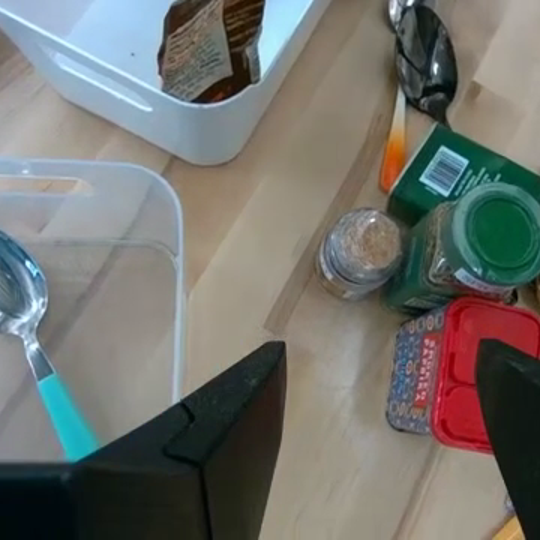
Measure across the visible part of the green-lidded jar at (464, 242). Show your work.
Actual size ≈ 4.0 cm
Edges: (460, 200), (470, 294)
Size in the image = √((470 - 460)² + (294 - 200)²) = 95 px
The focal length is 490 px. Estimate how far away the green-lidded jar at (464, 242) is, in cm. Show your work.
Depth = focal length · actual size / size in the image = 490 · 4.0 / 95 = 20.6 cm
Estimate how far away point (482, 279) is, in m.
0.19
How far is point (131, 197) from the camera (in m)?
0.28
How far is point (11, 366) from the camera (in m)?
0.25
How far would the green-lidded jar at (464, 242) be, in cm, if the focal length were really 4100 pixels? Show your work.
Depth = focal length · actual size / size in the image = 4100 · 4.0 / 95 = 172.6 cm
